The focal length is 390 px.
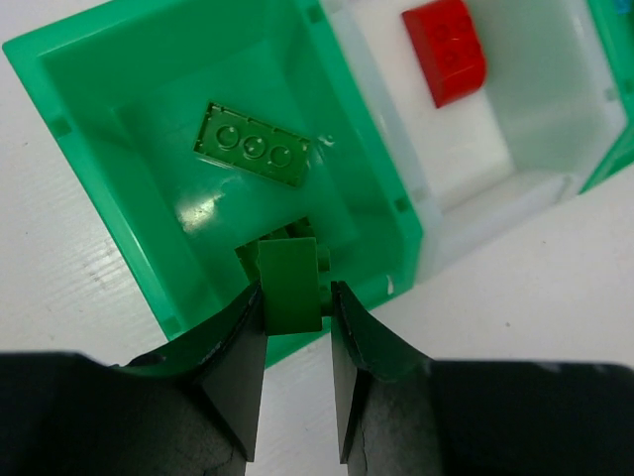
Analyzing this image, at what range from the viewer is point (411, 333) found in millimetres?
265

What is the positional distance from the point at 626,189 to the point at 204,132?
30.3 centimetres

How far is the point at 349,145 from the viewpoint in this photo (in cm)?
18.4

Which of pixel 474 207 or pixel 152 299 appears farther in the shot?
pixel 474 207

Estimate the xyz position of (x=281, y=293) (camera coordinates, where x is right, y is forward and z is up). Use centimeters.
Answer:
(-1.1, 13.1, -1.8)

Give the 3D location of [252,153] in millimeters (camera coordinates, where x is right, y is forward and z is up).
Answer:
(-37, 228, 51)

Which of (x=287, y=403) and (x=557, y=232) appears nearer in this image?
(x=287, y=403)

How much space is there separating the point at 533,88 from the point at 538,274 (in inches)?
5.15

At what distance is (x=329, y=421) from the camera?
10.26 inches

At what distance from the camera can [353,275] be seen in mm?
224

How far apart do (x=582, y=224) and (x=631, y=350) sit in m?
0.110

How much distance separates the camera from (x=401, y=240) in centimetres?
18.1

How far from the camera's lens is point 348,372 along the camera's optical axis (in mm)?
65

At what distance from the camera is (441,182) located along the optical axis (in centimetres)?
25.9

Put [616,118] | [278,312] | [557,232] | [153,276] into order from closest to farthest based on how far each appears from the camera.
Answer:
[278,312]
[153,276]
[616,118]
[557,232]

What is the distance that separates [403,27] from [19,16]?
22.1 cm

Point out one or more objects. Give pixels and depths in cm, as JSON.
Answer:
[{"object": "green brick", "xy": [289, 281], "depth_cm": 13.1}, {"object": "white bin", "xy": [555, 130], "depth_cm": 22.1}]

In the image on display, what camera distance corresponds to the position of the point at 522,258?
0.275 metres
